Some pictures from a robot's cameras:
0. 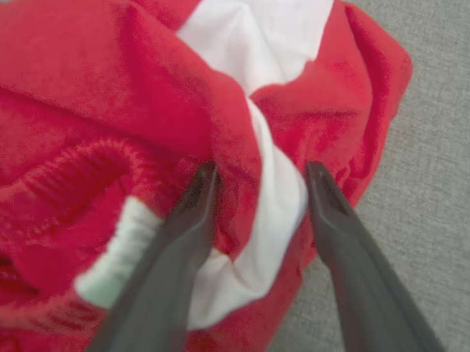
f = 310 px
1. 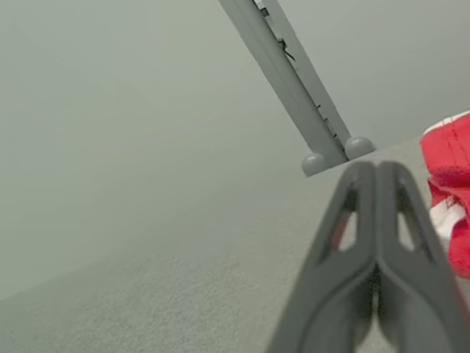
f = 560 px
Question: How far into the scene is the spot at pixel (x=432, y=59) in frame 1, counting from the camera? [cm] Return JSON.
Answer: {"estimate_cm": 67.9}

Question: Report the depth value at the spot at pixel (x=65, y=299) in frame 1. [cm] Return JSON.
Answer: {"estimate_cm": 55.0}

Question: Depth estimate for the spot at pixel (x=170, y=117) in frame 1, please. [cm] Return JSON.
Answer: {"estimate_cm": 83.4}

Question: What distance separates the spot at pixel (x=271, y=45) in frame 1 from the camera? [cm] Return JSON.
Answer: {"estimate_cm": 73.4}

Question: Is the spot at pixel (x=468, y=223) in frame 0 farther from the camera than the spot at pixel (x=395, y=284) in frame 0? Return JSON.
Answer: {"estimate": true}

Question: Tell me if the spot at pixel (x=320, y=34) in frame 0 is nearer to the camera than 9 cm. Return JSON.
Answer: {"estimate": false}

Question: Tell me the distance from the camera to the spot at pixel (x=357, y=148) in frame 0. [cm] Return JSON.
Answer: {"estimate_cm": 12.5}

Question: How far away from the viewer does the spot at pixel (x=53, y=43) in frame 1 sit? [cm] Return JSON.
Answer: {"estimate_cm": 81.6}

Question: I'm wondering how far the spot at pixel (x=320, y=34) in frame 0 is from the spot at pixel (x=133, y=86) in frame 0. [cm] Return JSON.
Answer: {"estimate_cm": 7.4}

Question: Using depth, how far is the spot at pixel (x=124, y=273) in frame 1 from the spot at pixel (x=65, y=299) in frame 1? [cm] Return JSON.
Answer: {"estimate_cm": 6.4}

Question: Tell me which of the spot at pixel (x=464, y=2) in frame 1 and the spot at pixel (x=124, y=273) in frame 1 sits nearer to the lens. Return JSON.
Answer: {"estimate": "spot at pixel (x=124, y=273) in frame 1"}

